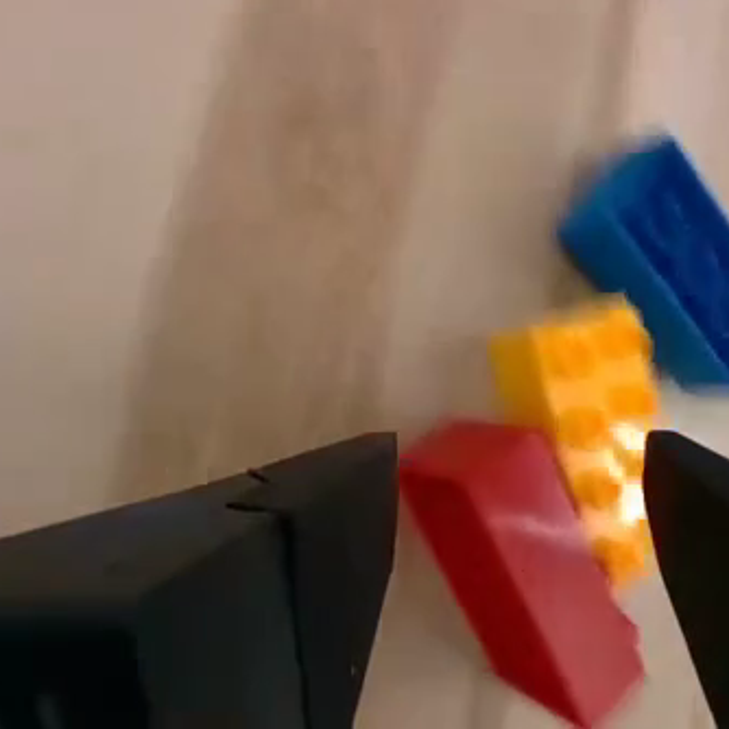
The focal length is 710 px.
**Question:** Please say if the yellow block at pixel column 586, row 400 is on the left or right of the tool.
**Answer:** Right.

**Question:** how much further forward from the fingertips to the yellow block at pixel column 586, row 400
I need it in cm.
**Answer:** About 4.6 cm.

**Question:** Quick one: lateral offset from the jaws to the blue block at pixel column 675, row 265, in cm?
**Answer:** Right by 4.3 cm.

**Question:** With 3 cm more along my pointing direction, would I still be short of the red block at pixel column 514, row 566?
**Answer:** No.

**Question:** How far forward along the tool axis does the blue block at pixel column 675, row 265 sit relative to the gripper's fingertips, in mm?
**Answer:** About 75 mm.

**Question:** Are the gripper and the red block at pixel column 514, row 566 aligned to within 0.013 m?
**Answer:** No.

